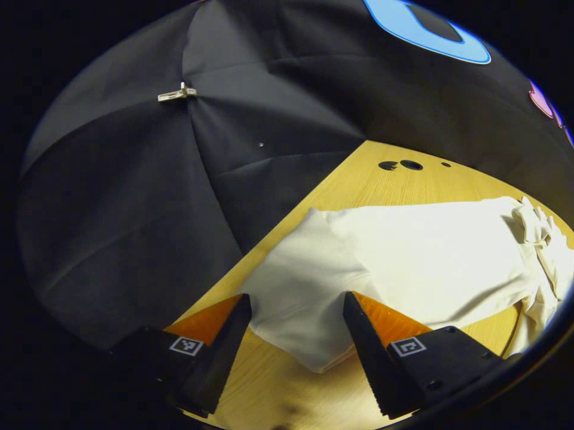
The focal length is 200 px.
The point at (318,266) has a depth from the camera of 16.6 centimetres.
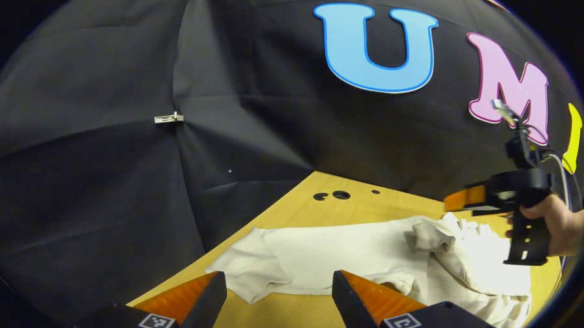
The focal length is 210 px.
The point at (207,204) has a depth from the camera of 67.6 centimetres.
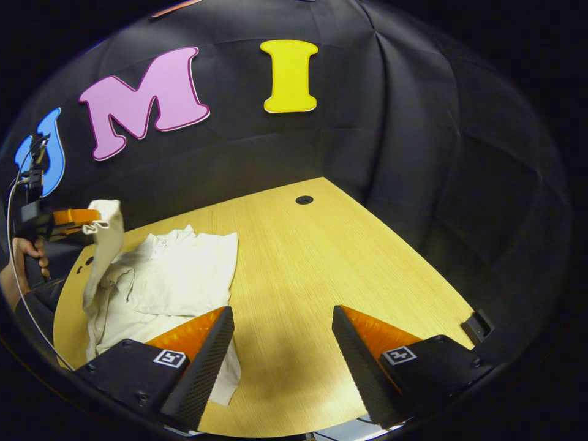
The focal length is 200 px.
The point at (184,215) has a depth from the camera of 63.9 centimetres.
